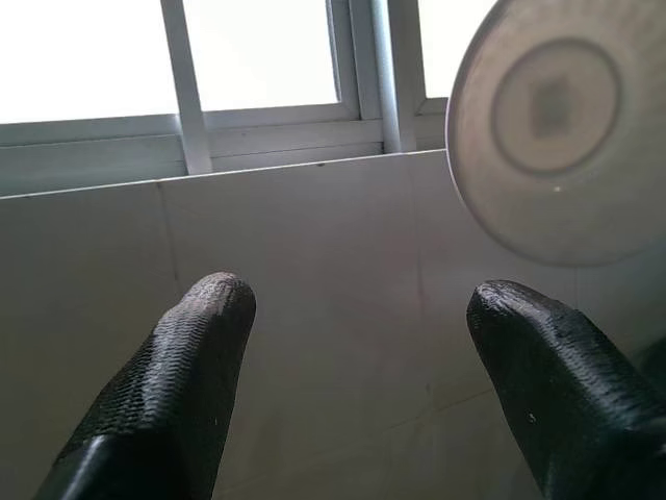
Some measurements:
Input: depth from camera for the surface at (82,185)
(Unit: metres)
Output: 0.325 metres from the camera.
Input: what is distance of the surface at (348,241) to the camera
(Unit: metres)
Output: The depth is 0.327 metres.
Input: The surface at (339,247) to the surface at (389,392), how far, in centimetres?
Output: Somewhere around 13.7 centimetres.
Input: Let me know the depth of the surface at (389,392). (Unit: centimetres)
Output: Approximately 36.5 centimetres.
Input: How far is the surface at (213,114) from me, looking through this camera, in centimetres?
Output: The camera is 35.8 centimetres from the surface at (213,114).
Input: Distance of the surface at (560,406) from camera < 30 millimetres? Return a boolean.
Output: false
